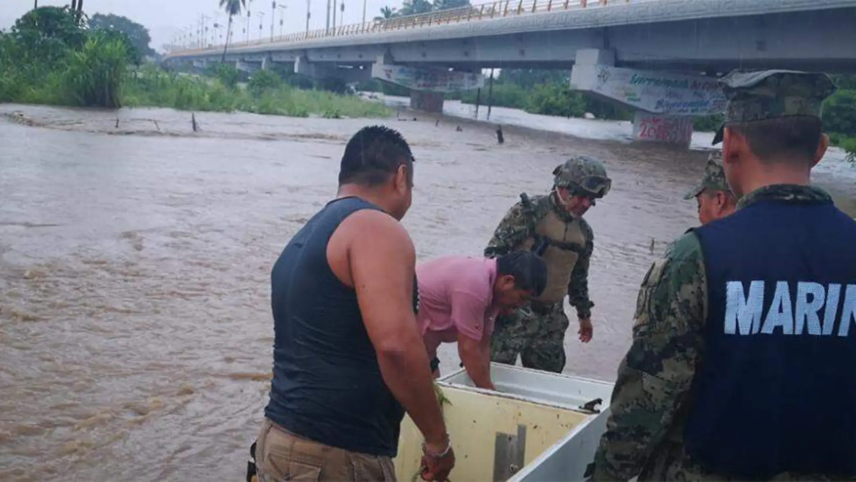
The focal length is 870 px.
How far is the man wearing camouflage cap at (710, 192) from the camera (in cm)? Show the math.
Edges: (710, 153), (730, 213)
Actual size ≈ 25.8 cm
Size in the image = √((730 - 710)² + (213 - 153)²) = 63 px
Depth = focal length × actual size / size in the image = 870 × 25.8 / 63 = 356.3 cm
